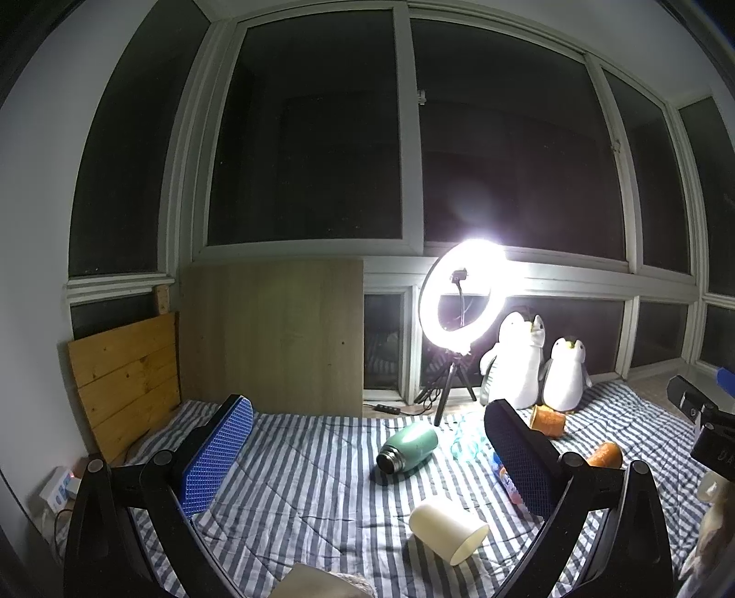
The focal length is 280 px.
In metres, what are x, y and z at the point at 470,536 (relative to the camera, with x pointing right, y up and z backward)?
(0.122, -0.265, -0.244)

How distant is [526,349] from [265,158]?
0.912 m

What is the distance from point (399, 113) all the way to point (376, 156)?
0.158 metres

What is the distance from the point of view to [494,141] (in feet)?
2.295

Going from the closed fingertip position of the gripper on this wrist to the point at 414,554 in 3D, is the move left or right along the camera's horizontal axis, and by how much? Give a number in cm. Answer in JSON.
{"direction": "right", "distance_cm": 6.2}

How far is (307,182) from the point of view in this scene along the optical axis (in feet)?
2.343

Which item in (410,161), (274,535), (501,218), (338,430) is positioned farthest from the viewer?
(501,218)

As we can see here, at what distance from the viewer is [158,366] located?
0.601 meters

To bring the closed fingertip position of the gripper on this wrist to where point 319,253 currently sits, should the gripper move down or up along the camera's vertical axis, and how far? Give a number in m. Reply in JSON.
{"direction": "up", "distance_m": 0.190}

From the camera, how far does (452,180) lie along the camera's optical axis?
724mm

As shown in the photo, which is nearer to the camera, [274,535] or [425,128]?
[274,535]

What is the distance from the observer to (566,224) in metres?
0.732

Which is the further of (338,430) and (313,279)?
(313,279)

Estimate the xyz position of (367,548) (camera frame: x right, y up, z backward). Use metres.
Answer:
(-0.001, -0.323, -0.291)

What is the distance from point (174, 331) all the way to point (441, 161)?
0.921m

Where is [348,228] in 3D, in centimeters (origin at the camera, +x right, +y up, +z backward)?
(-5.2, 22.4, -73.0)

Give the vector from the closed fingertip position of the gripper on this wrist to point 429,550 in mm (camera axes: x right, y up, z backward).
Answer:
(85, -290, -151)

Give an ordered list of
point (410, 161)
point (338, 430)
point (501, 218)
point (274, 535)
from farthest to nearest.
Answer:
1. point (501, 218)
2. point (410, 161)
3. point (338, 430)
4. point (274, 535)

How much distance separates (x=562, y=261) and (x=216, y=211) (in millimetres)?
1079

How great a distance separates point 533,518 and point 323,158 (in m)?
0.940

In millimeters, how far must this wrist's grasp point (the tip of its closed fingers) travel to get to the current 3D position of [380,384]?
717

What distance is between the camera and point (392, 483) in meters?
0.437

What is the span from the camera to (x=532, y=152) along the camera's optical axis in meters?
0.700

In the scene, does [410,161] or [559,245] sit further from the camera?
[559,245]

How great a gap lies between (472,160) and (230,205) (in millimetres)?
727

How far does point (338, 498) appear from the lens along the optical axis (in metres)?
0.397

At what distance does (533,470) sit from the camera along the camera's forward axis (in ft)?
0.223
